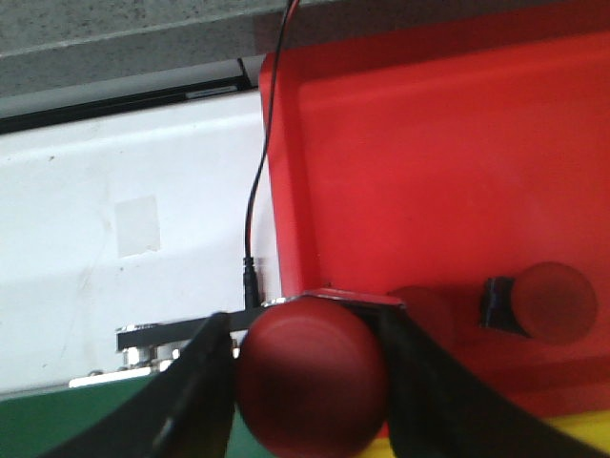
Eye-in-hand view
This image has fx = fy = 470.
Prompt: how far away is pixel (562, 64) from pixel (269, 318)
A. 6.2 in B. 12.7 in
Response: B

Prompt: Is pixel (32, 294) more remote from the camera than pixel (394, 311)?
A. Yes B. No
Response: A

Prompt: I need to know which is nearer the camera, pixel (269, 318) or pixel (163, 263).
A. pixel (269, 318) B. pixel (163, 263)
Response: A

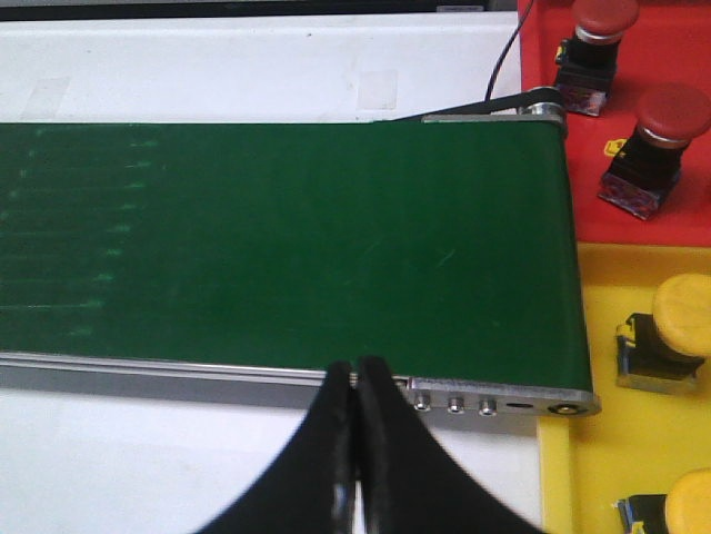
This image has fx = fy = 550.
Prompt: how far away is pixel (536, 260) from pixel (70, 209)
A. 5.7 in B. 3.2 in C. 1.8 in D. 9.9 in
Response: D

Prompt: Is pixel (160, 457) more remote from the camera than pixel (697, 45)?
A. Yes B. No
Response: B

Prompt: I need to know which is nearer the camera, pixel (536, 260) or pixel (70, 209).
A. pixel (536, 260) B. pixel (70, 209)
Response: A

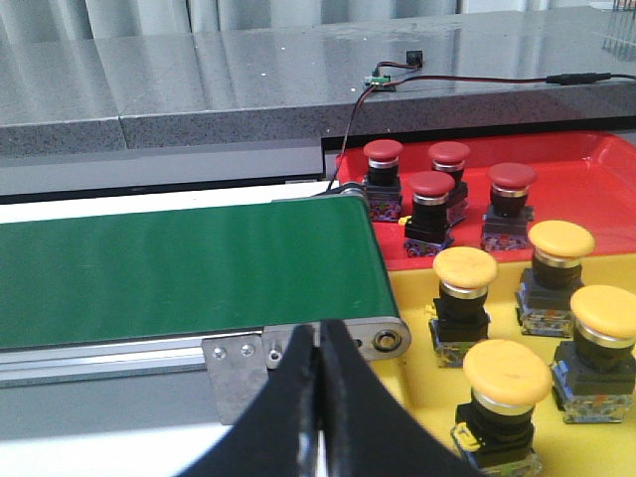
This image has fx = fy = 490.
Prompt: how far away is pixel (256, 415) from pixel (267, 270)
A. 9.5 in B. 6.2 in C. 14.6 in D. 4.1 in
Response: A

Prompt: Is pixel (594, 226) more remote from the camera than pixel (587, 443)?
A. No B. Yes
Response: B

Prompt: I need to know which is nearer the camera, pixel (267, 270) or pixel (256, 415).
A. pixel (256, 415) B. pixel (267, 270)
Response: A

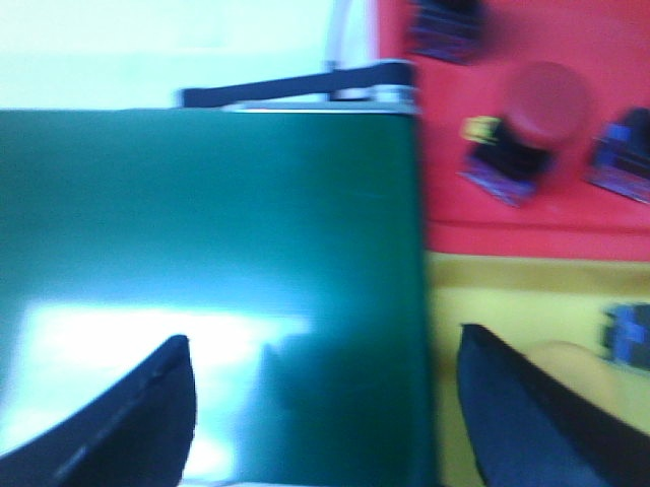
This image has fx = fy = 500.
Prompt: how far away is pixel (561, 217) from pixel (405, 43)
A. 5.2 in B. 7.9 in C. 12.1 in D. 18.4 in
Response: A

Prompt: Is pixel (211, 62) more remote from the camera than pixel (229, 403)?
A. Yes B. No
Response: A

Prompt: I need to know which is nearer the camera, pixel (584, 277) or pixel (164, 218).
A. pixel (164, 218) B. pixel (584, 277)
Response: A

